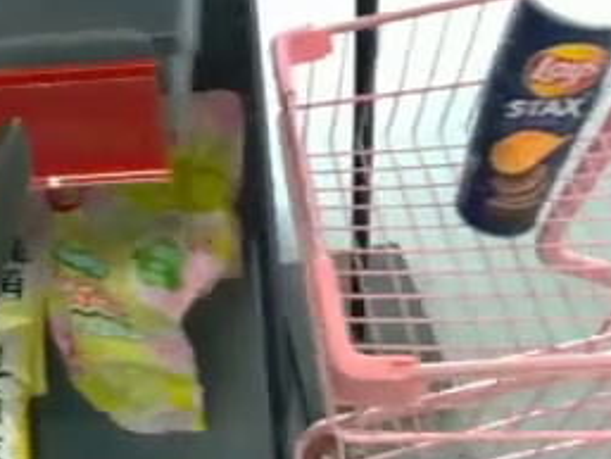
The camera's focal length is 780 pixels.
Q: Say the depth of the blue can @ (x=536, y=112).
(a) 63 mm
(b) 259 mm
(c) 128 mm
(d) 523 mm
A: (d) 523 mm
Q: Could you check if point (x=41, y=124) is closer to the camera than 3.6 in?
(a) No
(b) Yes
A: (a) No
